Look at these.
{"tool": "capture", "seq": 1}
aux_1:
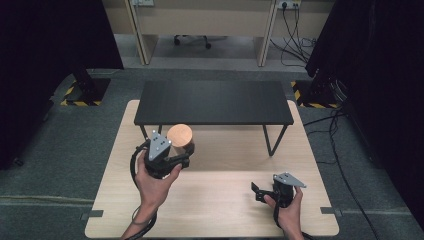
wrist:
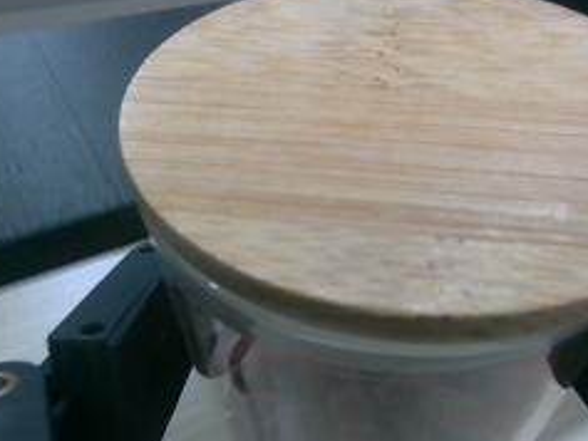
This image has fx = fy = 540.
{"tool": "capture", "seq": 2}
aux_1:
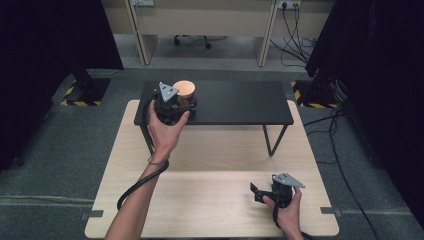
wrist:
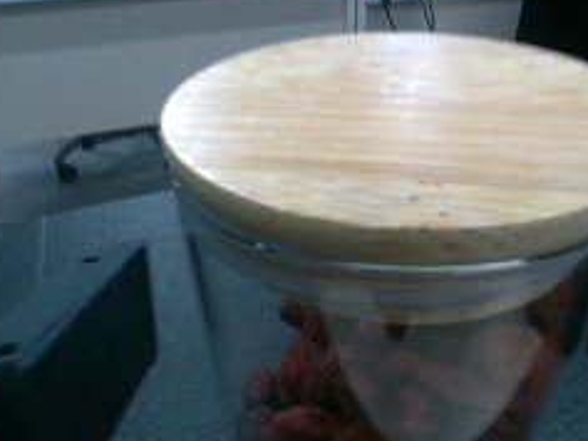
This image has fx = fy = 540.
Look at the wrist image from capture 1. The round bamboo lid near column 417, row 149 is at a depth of 2.5 in.
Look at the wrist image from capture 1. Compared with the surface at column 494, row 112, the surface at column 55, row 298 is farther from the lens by 16.4 in.
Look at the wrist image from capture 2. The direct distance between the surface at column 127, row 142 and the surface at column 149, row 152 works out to 5.7 in.
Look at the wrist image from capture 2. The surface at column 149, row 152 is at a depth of 81.7 in.
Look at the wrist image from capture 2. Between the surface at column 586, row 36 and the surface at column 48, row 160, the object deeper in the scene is the surface at column 48, row 160.
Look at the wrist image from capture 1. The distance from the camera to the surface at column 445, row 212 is 2.2 in.
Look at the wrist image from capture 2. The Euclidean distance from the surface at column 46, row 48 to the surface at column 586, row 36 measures 51.4 in.
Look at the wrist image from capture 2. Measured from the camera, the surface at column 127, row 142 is 85.0 in away.
